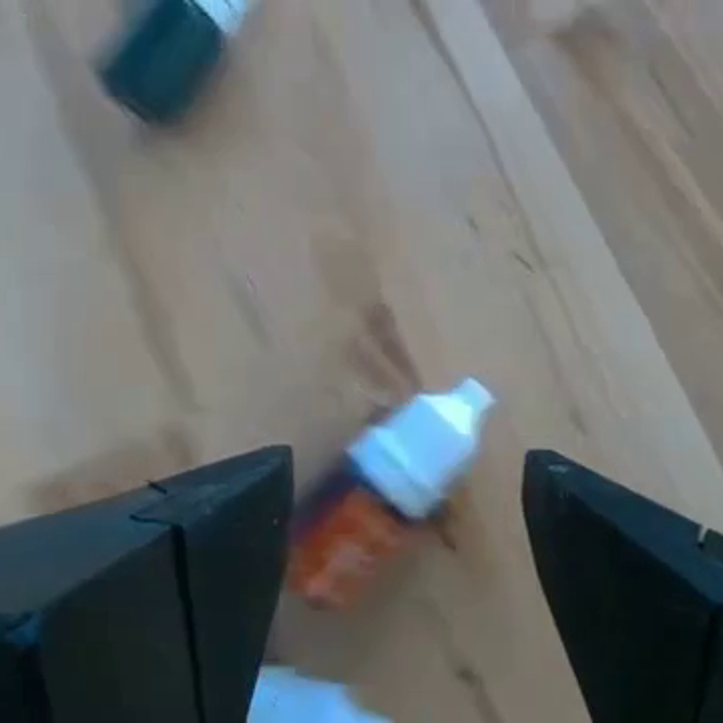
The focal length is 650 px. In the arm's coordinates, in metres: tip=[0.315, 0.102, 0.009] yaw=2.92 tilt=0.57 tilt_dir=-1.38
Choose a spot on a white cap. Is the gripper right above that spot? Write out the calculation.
White cap: at (412, 452)
Where the gripper would land: (418, 474)
Offset right in the image ≈ -0.001 m
Offset up in the image ≈ 0.003 m
Image right, in the arm's axes = (cos(yaw), sin(yaw)) = (cos(2.92), sin(2.92)) = (-0.976, 0.220)
Image up, in the arm's axes = (-sin(yaw), cos(yaw)) = (-0.220, -0.976)
Move = offset right × image right + offset up × image up = -0.001 × (-0.976, 0.220) + 0.003 × (-0.220, -0.976) = (0.000, -0.003) m
Goal = tip + move = (0.315, 0.102) + (0.000, -0.003) = (0.315, 0.099) m
Length of the move = √(0.000² + (-0.003)²) = 0.003 m
Lined up (within 0.02 m)? 0.003 < 0.02, so yes
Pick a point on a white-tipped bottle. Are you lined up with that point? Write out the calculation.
White-tipped bottle: at (386, 489)
Where the gripper would land: (418, 474)
Offset right in the image ≈ -0.004 m
Offset up in the image ≈ -0.003 m
Image right, in the arm's axes = (cos(yaw), sin(yaw)) = (cos(2.92), sin(2.92)) = (-0.976, 0.220)
Image up, in the arm's axes = (-sin(yaw), cos(yaw)) = (-0.220, -0.976)
Move = offset right × image right + offset up × image up = -0.004 × (-0.976, 0.220) + (-0.003) × (-0.220, -0.976) = (0.005, 0.002) m
Goal = tip + move = (0.315, 0.102) + (0.005, 0.002) = (0.320, 0.104) m
Length of the move = √(0.005² + 0.002²) = 0.005 m
Lined up (within 0.02 m)? 0.005 < 0.02, so yes
